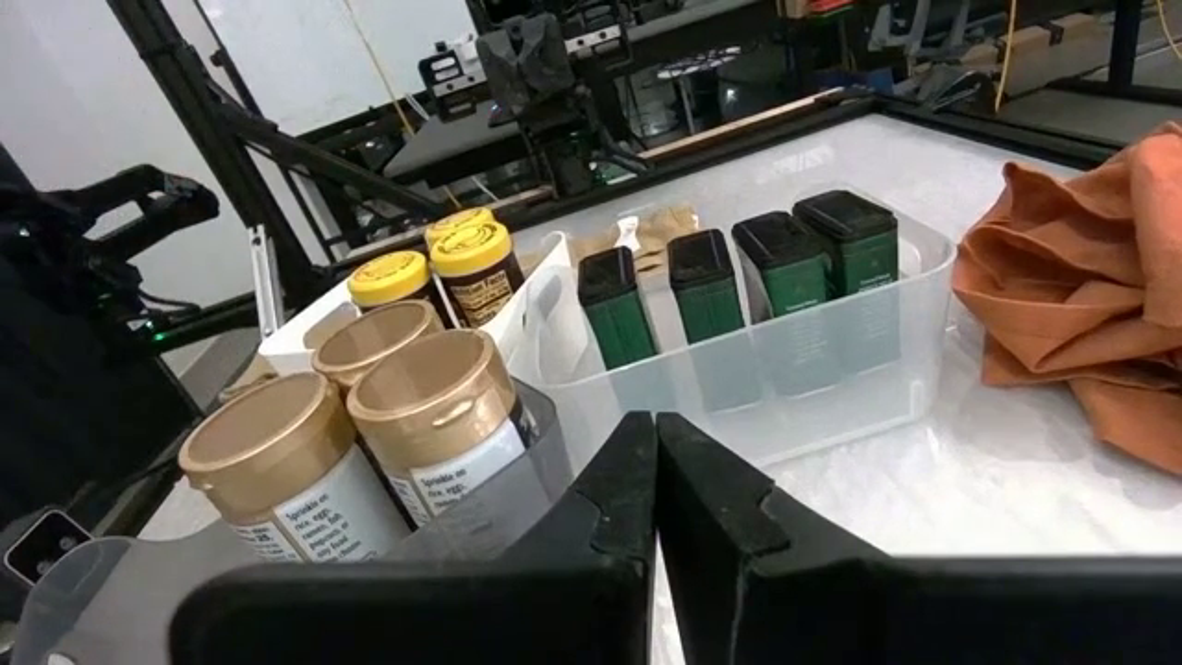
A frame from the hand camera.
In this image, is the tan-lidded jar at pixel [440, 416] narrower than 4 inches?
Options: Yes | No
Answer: Yes
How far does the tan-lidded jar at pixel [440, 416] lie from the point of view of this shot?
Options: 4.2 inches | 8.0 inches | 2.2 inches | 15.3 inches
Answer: 8.0 inches
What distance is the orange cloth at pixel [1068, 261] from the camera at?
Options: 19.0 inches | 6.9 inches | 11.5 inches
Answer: 11.5 inches
